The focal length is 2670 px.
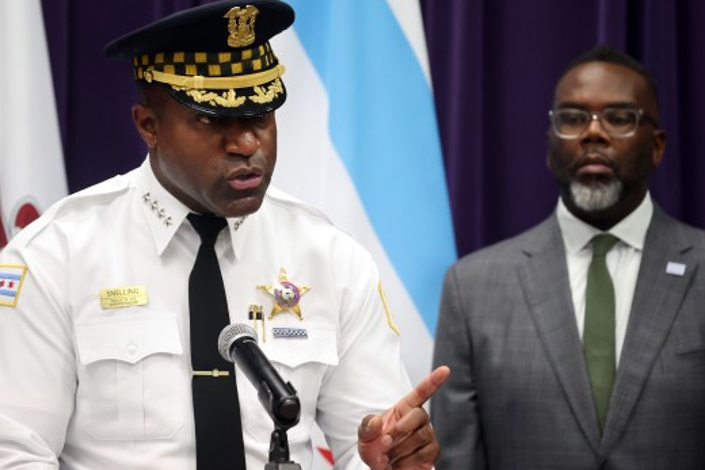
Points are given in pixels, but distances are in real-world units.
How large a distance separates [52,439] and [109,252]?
41cm

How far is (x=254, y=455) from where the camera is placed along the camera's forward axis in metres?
4.41

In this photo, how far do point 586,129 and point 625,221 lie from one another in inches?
10.1

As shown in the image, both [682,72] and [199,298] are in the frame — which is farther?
[682,72]

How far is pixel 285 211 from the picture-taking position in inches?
196

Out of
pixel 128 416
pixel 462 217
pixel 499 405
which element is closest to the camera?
pixel 128 416

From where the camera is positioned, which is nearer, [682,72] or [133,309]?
[133,309]

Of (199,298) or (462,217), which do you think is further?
(462,217)

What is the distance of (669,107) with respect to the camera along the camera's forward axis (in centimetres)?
715

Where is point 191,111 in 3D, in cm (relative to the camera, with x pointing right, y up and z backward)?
(-27, 21, -451)

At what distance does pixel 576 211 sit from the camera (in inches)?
254

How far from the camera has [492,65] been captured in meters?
7.34

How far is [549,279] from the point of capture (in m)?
6.32

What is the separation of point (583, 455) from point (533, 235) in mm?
799

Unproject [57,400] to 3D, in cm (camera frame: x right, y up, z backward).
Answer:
(-48, -27, -436)

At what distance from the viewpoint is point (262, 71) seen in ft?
15.3

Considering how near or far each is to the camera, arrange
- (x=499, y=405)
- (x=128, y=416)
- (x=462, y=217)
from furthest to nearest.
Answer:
(x=462, y=217) → (x=499, y=405) → (x=128, y=416)

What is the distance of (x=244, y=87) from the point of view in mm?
4559

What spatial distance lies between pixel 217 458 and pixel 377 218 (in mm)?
2499

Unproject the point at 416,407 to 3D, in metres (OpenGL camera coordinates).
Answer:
(0.09, -0.25, -3.91)

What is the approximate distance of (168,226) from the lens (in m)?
4.64

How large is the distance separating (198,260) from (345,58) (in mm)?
2299

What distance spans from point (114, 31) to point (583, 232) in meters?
1.58
